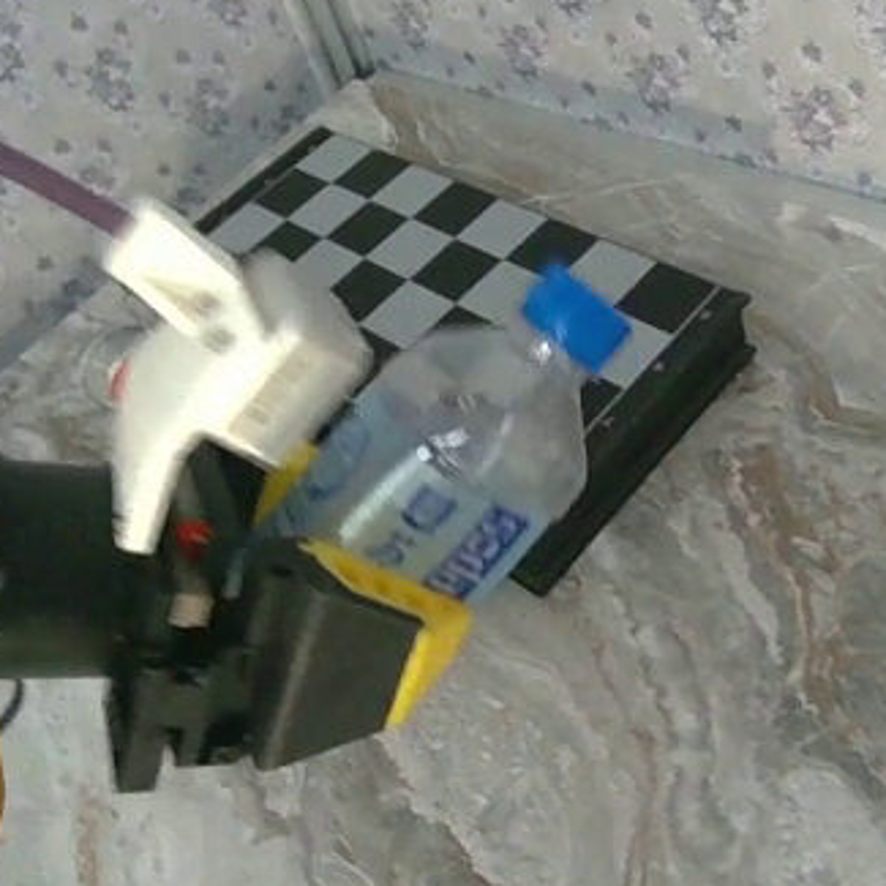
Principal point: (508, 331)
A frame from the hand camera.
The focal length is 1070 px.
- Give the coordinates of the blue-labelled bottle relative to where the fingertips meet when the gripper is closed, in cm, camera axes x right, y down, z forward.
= (-1.6, 0.1, 20.0)
